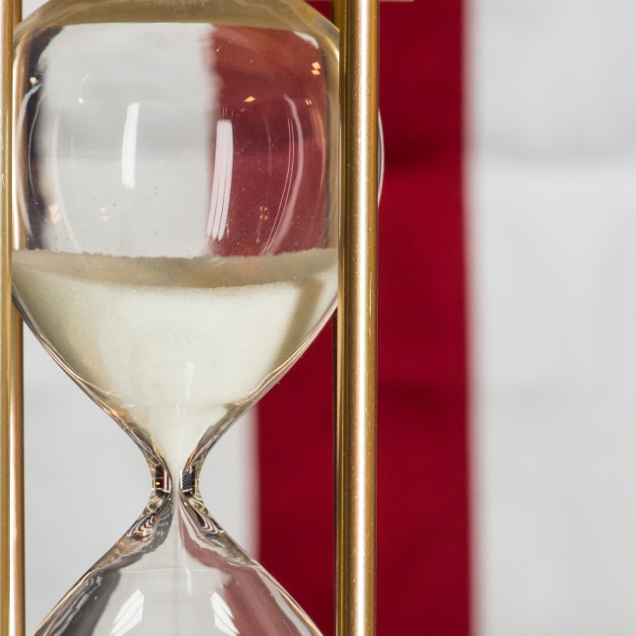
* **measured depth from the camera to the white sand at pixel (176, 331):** 42 centimetres
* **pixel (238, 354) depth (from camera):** 42 centimetres
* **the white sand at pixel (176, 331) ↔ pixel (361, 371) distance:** 4 centimetres
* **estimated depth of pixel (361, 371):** 40 centimetres
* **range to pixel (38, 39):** 41 centimetres
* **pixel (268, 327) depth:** 42 centimetres
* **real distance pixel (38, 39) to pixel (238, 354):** 8 centimetres
